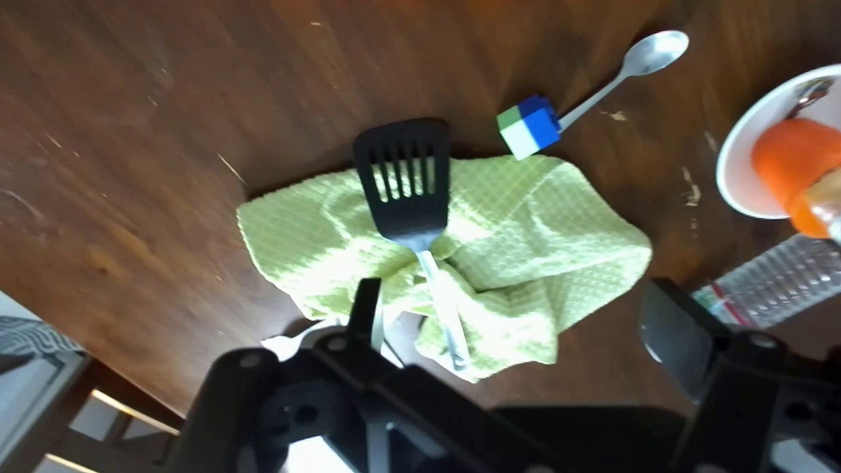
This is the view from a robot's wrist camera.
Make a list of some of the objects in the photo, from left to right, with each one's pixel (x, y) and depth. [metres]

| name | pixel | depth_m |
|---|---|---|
| black slotted spatula | [403, 167] | 0.427 |
| light green cloth | [528, 249] | 0.468 |
| blue toy block | [529, 127] | 0.387 |
| silver spoon | [657, 51] | 0.370 |
| white bowl | [738, 184] | 0.425 |
| orange object | [790, 156] | 0.385 |
| clear plastic bottle | [801, 272] | 0.474 |
| silver spoon | [814, 90] | 0.383 |

